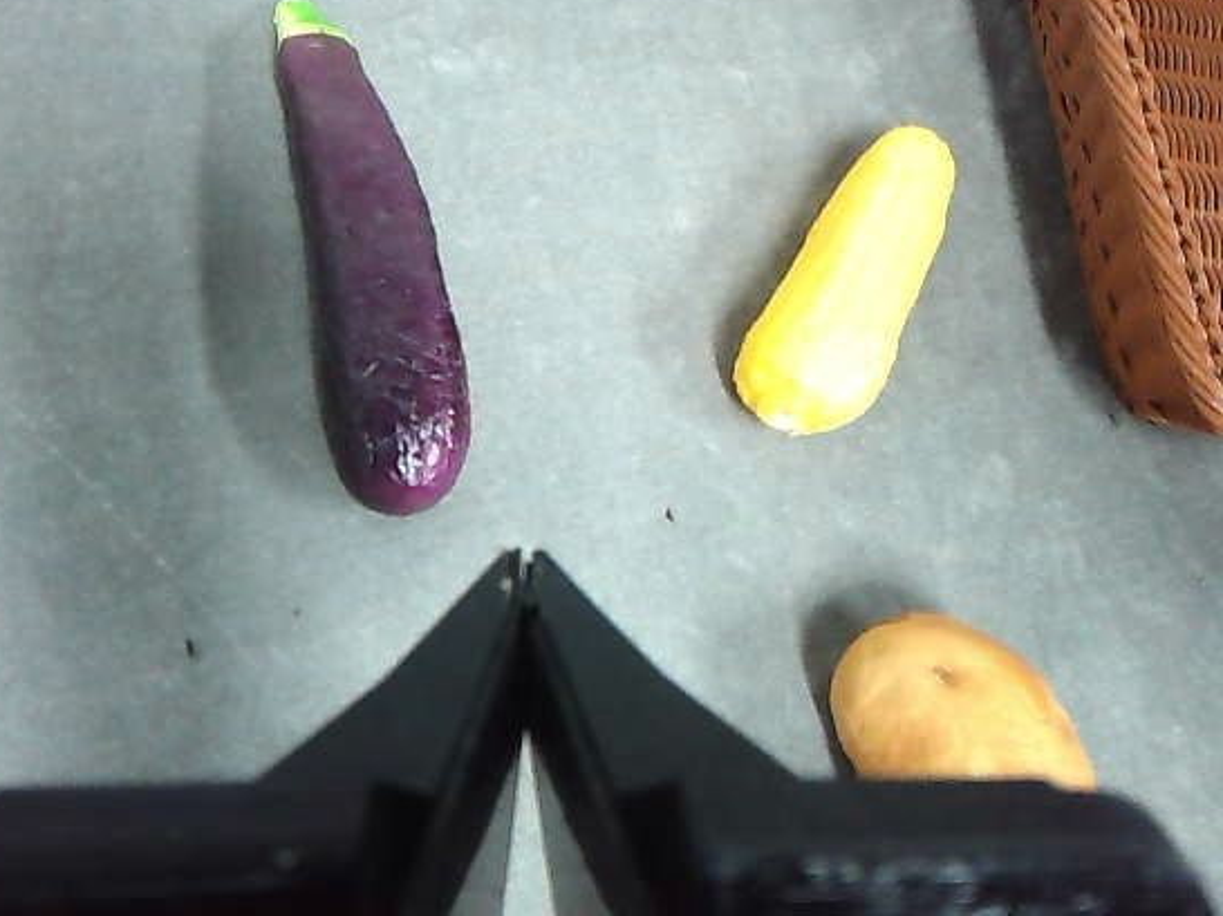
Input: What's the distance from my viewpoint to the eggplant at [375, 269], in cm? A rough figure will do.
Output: 28 cm.
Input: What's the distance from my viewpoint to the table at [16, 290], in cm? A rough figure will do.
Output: 29 cm.
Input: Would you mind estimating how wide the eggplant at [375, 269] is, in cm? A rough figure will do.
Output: 4 cm.
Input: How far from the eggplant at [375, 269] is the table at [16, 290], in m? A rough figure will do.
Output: 0.10 m.
